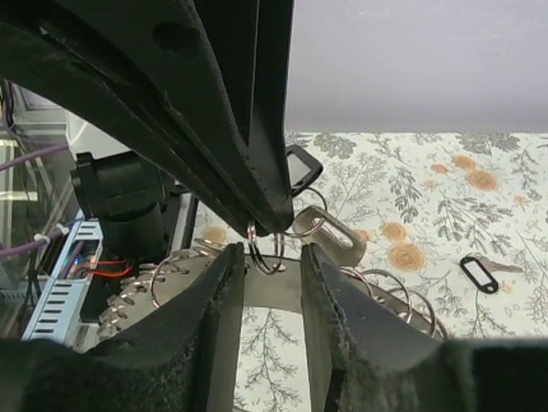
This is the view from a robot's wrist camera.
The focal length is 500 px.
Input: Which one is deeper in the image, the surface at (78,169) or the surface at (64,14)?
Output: The surface at (78,169).
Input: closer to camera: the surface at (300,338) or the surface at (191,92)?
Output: The surface at (191,92).
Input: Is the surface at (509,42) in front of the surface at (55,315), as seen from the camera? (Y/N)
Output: N.
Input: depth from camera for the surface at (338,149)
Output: 68.7cm.
